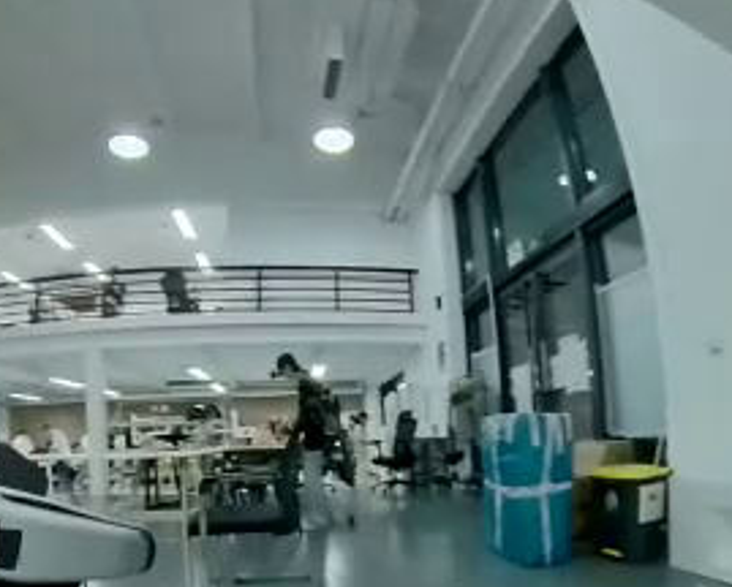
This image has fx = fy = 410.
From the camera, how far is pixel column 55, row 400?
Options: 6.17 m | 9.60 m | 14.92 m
6.17 m
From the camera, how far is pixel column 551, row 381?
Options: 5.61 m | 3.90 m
3.90 m
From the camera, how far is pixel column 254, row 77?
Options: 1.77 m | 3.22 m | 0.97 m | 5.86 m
5.86 m
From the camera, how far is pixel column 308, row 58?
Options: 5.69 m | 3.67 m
5.69 m
